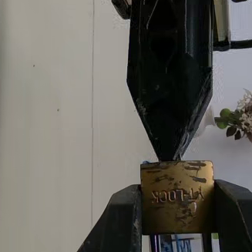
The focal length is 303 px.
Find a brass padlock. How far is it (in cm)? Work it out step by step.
Pixel: (177, 196)
Edges: (176, 161), (178, 233)
Size in the image = √((178 − 176)² + (233 − 161)²) = 72 px
True size ≈ 2.3 cm
Distance from the camera = focal length × true size / size in the image = 303 × 2.3 / 72 = 9.7 cm
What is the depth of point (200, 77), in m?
0.097
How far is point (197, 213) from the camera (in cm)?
9.6
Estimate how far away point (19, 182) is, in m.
0.225
